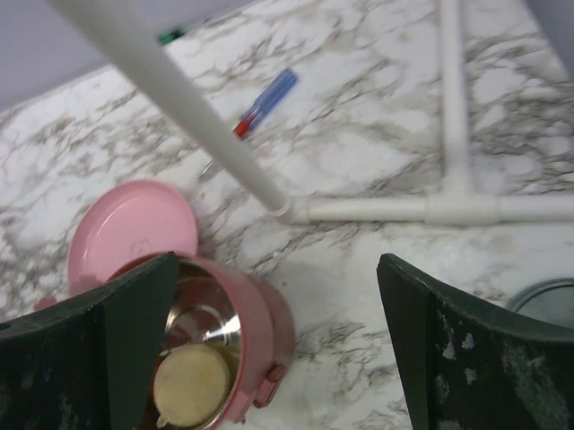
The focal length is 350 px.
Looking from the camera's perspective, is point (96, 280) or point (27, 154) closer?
point (96, 280)

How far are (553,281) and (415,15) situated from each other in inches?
14.41

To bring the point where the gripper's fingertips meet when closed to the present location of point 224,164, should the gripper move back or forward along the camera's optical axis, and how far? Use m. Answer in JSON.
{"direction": "forward", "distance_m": 0.125}

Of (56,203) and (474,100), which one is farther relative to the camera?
(56,203)

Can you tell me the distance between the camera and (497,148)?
0.390m

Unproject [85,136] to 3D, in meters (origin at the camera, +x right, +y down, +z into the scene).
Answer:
(-0.334, -0.133, 0.570)

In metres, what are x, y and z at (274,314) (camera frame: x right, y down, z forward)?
(-0.014, 0.089, 0.322)

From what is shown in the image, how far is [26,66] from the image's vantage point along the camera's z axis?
0.578 metres

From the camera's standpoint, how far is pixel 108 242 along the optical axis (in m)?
0.493

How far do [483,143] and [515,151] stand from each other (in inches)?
1.30

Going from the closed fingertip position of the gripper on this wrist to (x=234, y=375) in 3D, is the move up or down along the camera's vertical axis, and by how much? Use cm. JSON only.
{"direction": "down", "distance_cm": 10.9}

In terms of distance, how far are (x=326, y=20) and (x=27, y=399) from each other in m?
0.550

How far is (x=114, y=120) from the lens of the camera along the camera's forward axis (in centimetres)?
56.1

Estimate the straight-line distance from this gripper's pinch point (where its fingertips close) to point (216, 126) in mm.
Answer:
126

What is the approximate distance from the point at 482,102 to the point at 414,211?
164 millimetres

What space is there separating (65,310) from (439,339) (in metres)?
0.095

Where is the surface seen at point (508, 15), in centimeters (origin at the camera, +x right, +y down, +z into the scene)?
(27.0, -24.9, 42.8)

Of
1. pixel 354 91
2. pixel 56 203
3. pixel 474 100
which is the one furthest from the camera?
pixel 56 203

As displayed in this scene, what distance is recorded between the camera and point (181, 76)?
0.194 meters

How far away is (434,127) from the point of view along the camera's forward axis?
0.416m

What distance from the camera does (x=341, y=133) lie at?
446mm

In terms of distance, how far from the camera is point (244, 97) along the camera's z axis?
504 mm

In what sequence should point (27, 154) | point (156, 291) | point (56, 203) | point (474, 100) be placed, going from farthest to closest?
1. point (27, 154)
2. point (56, 203)
3. point (474, 100)
4. point (156, 291)

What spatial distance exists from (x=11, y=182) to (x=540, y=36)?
80.5cm

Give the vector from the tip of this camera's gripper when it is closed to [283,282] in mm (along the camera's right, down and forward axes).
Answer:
(-1, 57, 267)

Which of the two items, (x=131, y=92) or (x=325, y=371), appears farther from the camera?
(x=131, y=92)

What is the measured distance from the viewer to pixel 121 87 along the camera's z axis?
1.896 feet
